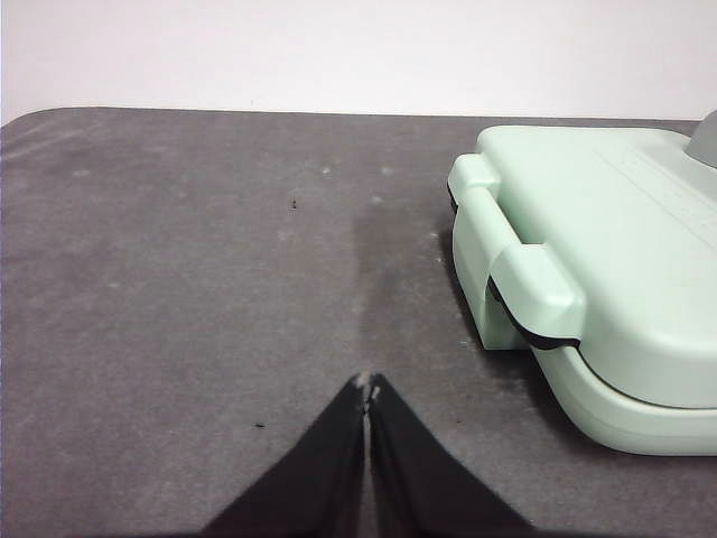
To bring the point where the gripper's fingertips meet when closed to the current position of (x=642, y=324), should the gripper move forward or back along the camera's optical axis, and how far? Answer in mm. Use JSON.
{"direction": "forward", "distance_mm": 74}

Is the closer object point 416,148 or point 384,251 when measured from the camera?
point 384,251

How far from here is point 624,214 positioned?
265 millimetres

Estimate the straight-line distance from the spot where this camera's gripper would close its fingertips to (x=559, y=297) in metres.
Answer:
0.128

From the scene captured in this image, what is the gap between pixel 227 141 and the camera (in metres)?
0.582

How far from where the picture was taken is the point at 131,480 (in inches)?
8.88

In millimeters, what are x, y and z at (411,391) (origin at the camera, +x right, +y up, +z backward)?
(24, -66, -276)

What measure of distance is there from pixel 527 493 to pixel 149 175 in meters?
0.431

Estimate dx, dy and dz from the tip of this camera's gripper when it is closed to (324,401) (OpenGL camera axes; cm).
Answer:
(-2.3, -4.0, -14.4)

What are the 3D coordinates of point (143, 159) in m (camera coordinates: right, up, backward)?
(-0.229, 0.113, -0.525)

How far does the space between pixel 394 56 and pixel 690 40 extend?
39.1 cm

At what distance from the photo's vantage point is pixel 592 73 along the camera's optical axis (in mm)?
689

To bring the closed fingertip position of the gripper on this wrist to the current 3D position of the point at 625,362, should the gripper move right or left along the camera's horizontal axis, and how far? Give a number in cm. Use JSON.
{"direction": "right", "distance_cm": 10.0}

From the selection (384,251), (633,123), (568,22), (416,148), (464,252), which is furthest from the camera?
(633,123)

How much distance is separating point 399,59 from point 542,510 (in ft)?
1.905

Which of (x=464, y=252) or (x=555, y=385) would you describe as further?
(x=464, y=252)

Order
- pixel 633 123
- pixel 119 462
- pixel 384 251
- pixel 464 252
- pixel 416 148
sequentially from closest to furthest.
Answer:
pixel 119 462 < pixel 464 252 < pixel 384 251 < pixel 416 148 < pixel 633 123

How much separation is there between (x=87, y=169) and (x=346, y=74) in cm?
33.7

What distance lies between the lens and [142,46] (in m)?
0.632

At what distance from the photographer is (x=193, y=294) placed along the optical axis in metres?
0.339

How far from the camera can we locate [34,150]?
21.01 inches

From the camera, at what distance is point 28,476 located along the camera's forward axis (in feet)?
0.734

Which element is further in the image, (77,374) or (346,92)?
(346,92)

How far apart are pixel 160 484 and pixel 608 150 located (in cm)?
33.1

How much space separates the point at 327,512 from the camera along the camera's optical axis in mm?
74

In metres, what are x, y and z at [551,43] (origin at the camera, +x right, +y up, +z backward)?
(0.240, 0.294, -0.664)

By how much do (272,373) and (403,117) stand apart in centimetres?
49.7
